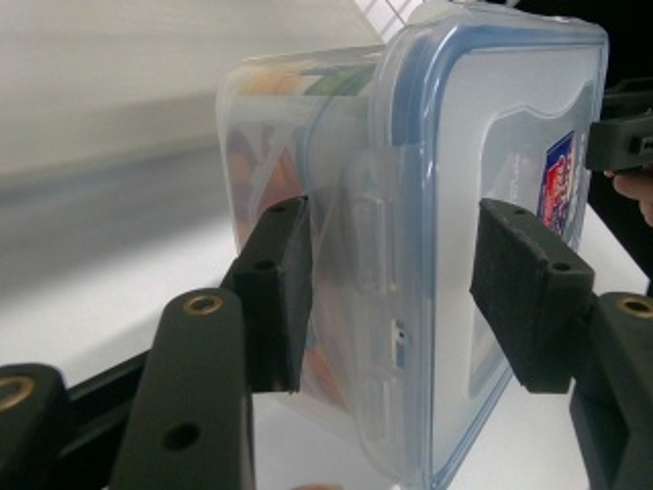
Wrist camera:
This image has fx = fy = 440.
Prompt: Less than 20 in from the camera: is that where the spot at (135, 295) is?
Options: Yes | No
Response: Yes

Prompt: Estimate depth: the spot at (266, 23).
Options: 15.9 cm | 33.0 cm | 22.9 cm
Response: 33.0 cm

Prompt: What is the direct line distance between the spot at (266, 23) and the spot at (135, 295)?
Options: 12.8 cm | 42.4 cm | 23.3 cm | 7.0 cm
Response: 23.3 cm

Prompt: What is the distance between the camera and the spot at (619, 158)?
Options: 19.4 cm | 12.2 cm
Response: 19.4 cm

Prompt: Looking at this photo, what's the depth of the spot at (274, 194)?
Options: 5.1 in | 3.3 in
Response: 5.1 in

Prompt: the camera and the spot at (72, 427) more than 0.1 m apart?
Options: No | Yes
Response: No

